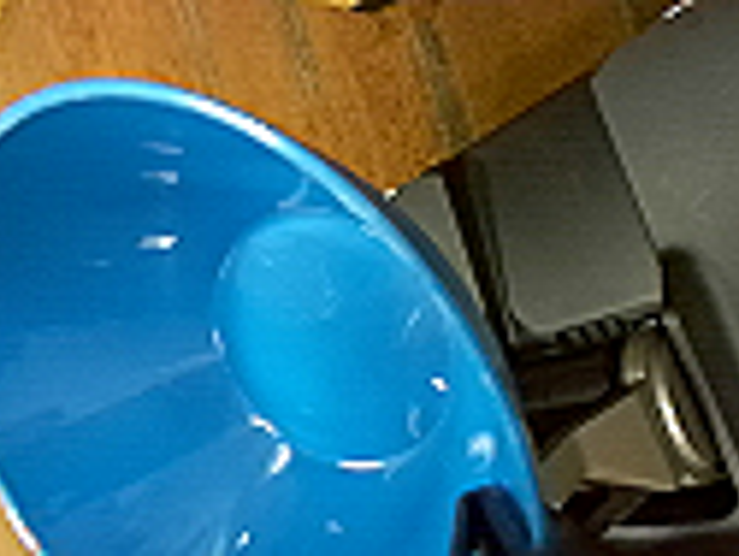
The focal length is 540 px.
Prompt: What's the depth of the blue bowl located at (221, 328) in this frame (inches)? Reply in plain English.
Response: Around 7.8 in.

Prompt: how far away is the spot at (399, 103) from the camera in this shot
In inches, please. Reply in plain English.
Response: About 37.1 in.

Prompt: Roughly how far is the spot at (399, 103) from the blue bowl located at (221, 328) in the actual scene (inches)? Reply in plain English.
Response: The distance is about 32.3 in.

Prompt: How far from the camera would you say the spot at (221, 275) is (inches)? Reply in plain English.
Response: The spot at (221, 275) sits about 7.5 in away.

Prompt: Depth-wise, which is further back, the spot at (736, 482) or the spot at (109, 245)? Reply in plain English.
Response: My answer is the spot at (736, 482).

